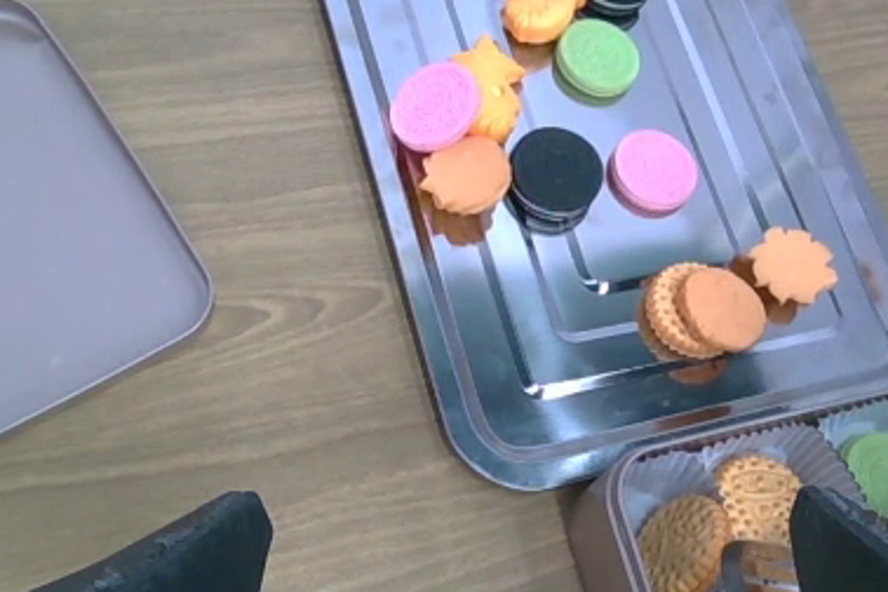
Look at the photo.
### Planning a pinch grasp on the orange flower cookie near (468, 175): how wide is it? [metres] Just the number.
0.040

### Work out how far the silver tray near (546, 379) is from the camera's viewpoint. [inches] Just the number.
16.3

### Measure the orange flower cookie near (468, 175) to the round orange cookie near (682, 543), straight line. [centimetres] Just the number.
19.2

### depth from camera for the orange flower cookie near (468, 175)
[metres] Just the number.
0.421

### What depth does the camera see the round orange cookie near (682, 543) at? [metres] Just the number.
0.367

